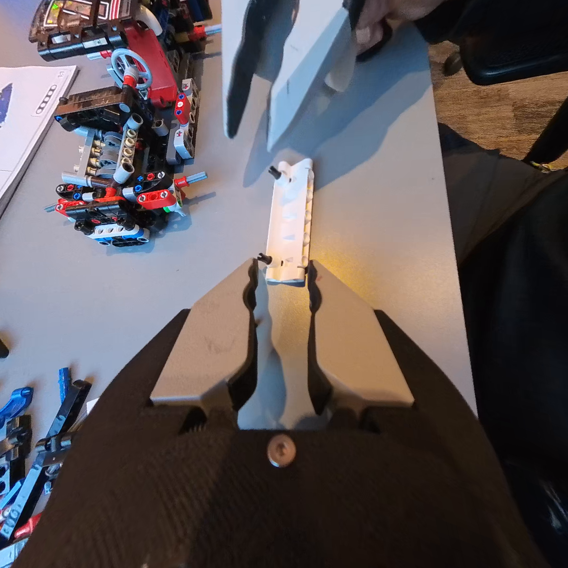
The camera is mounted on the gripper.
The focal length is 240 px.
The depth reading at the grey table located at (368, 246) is 15.6 cm.
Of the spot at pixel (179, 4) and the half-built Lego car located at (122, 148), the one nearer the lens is the half-built Lego car located at (122, 148).
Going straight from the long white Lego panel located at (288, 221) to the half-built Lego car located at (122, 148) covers 12.2 cm.
